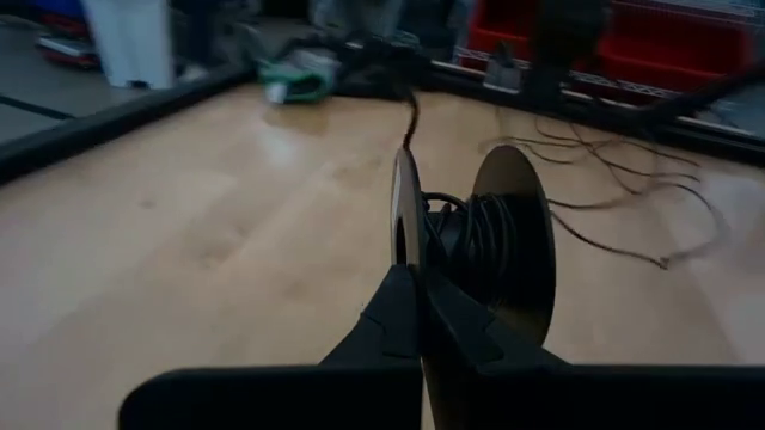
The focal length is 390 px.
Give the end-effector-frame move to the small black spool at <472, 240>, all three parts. Right: 19 mm, up: 5 mm, forward: 21 mm
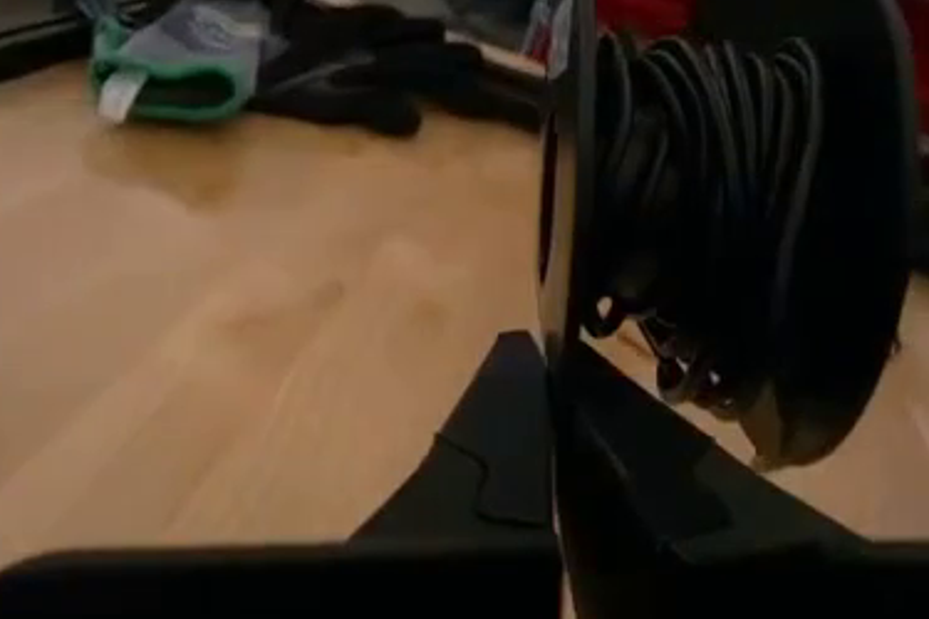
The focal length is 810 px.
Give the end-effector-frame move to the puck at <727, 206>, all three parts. Right: 20 mm, up: 25 mm, back: 3 mm
